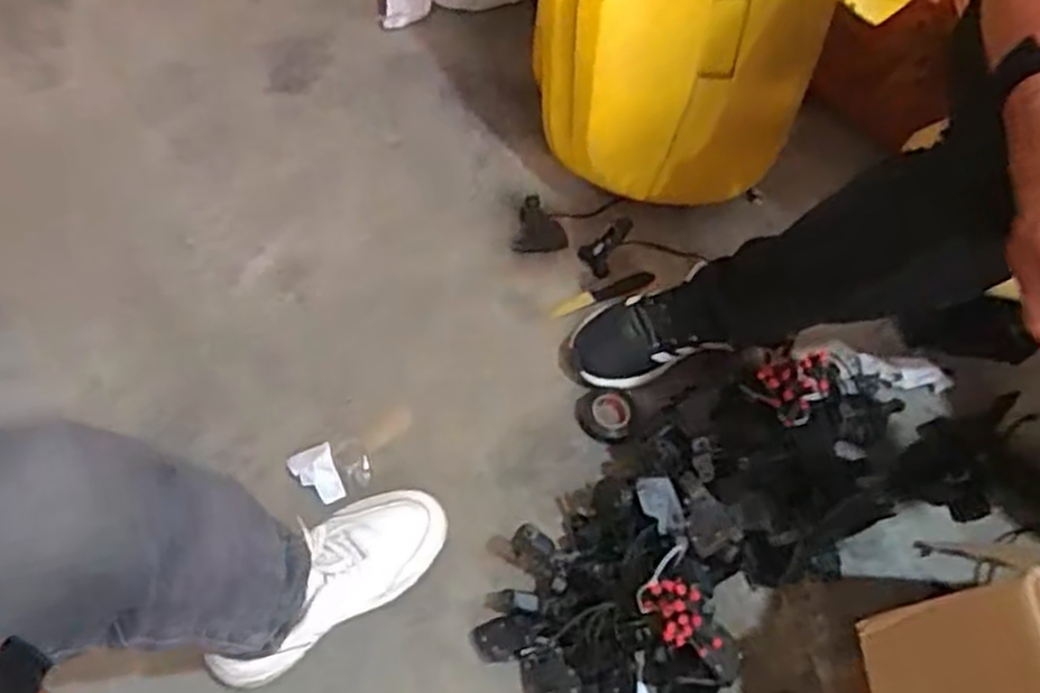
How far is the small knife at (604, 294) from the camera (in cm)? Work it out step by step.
Edges: (552, 310), (655, 277)
Real size parallel to the image plane ≈ 13.9 cm
Size in the image = √((655 - 552)² + (310 - 277)²) = 108 px
Focal length ≈ 860 px
Distance = focal length · real size / size in the image = 860 · 13.9 / 108 = 110.7 cm
